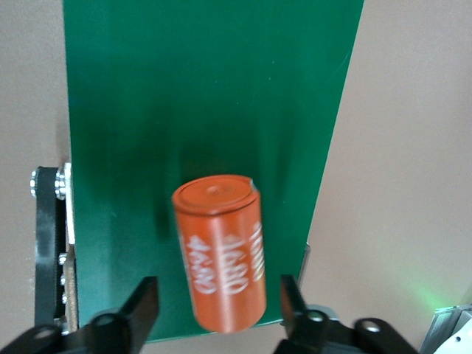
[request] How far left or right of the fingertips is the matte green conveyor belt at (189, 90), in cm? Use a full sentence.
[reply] To be in line with the matte green conveyor belt at (189, 90), the fingertips should slide 1.5 centimetres to the left.
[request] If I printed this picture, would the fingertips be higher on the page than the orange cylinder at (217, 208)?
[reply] No.
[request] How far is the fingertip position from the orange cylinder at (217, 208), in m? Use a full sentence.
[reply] From the fingertips, the distance to the orange cylinder at (217, 208) comes to 0.058 metres.
